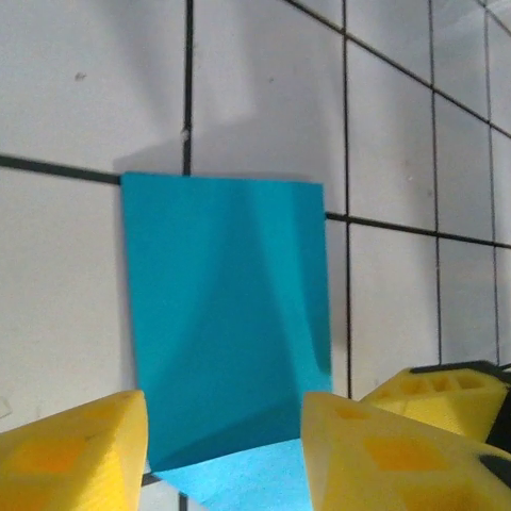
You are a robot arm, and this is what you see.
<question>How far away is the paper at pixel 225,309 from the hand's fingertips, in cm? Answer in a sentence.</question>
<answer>Measured at the fingertips, my distance to the paper at pixel 225,309 is 7.0 centimetres.</answer>
